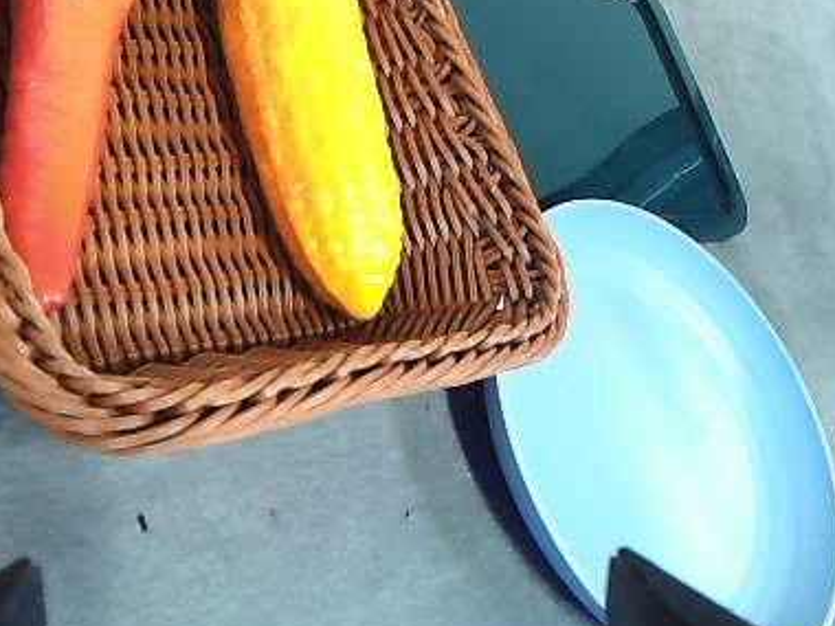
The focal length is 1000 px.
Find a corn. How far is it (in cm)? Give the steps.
Position in the image: (291, 12)
Endpoints: (246, 134), (381, 105)
Apparent span = sqrt((381 - 246)^2 + (134 - 105)^2) = 138 px
Real span ≈ 4.5 cm
Depth = focal length * real span / apparent span = 1000 * 4.5 / 138 = 32.6 cm
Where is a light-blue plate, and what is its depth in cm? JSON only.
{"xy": [666, 438], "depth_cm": 43.3}
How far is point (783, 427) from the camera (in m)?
0.460
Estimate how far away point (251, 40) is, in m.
0.324
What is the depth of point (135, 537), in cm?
28.2
